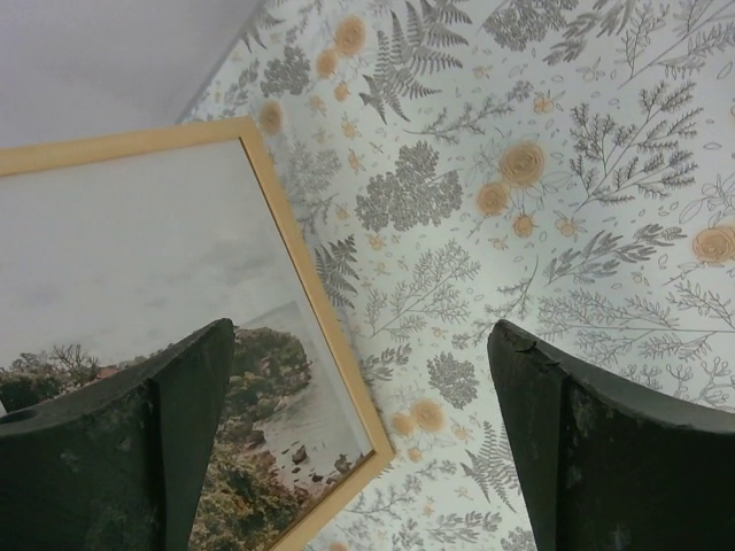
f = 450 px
What depth does the camera see pixel <242, 311> at?
438 millimeters
What's the depth of pixel <67, 134> in this frame?
622 millimeters
Looking at this photo, what's the depth of pixel <543, 473>?
106 millimeters
does the camera sit more than 700 millimeters from pixel <221, 532>
no
How distant is pixel <515, 495> from pixel <219, 130>?
476 millimeters
Estimate the distance between the camera and pixel <219, 130>.
440 millimeters
